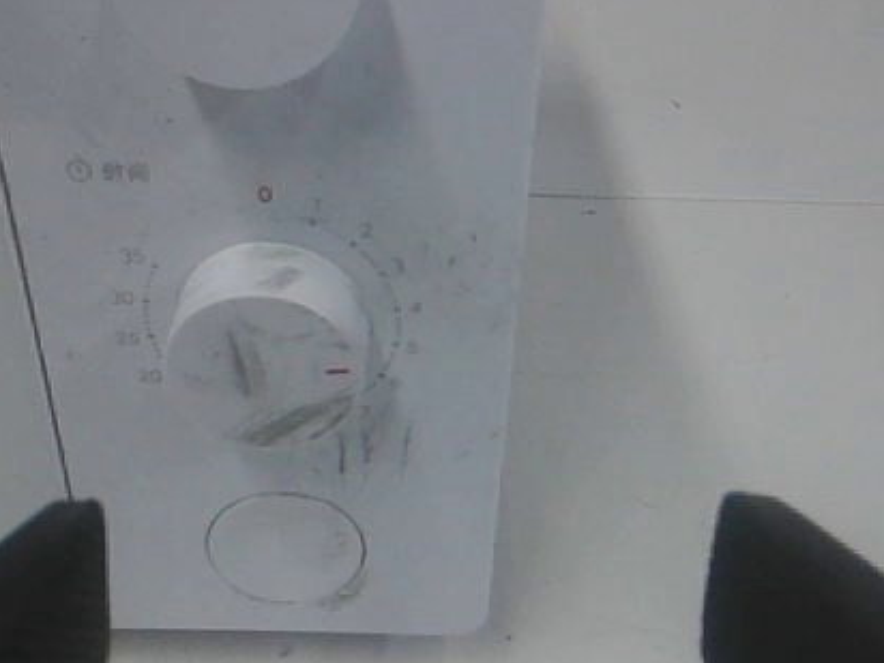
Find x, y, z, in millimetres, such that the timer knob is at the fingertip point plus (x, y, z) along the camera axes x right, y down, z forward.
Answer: (-26, -23, 68)
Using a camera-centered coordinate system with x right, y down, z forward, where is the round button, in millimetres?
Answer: (-28, 57, 240)
